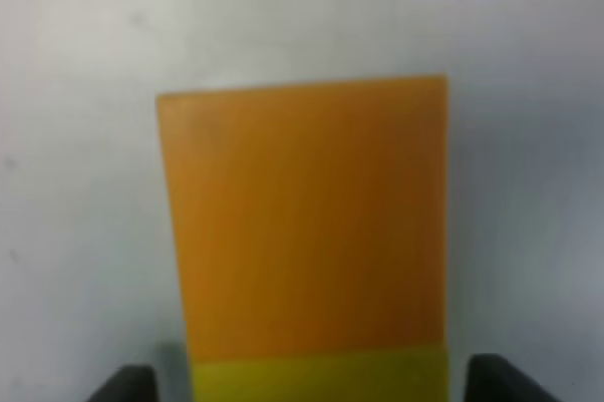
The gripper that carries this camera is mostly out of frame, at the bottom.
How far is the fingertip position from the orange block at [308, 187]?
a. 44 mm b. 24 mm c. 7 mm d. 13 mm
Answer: a. 44 mm
